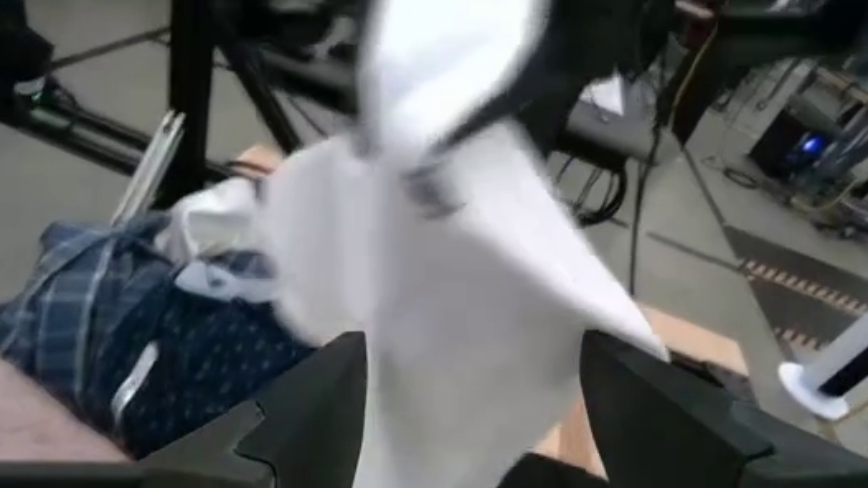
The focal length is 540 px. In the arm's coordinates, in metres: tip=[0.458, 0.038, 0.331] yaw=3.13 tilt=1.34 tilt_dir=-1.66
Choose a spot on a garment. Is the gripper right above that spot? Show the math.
Garment: at (431, 279)
Going straight down, the gripper lands at: (472, 357)
Offset right in the image ≈ -0.014 m
Offset up in the image ≈ 0.000 m
Image right, in the arm's axes = (cos(yaw), sin(yaw)) = (cos(3.13), sin(3.13)) = (-1.000, 0.012)
Image up, in the arm's axes = (-sin(yaw), cos(yaw)) = (-0.012, -1.000)
Move = offset right * image right + offset up * image up = -0.014 * (-1.000, 0.012) + 0.000 * (-0.012, -1.000) = (0.014, 0.000) m
Goal = tip + move = (0.458, 0.038) + (0.014, 0.000) = (0.472, 0.038) m
Distance to move = sqrt(0.014^2 + 0.000^2) = 0.014 m
Lined up (within 0.02 m)? 0.014 < 0.02, so yes
